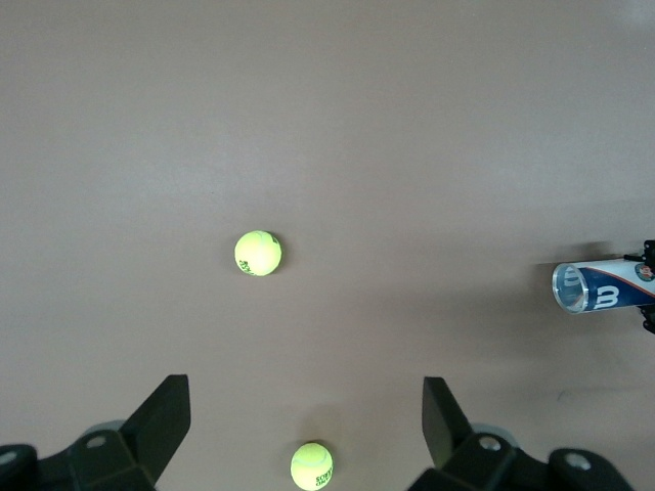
Depth of point (x=396, y=441) minus depth of the can located at (x=604, y=285)? Answer in a sentence.
The depth gap between the can located at (x=604, y=285) and the farther point (x=396, y=441) is 128 millimeters.
In this picture, how far from the camera is point (x=71, y=138)? Answer in a sentence.
From the viewpoint of this photo, point (x=71, y=138) is 615 millimeters away.
How far away from the viewer does point (x=512, y=229) sit? Answer in a sentence.
Point (x=512, y=229) appears at a camera distance of 622 millimeters.
What is the depth value of point (x=311, y=354)? Answer in a sentence.
Point (x=311, y=354) lies at roughly 649 millimeters from the camera.
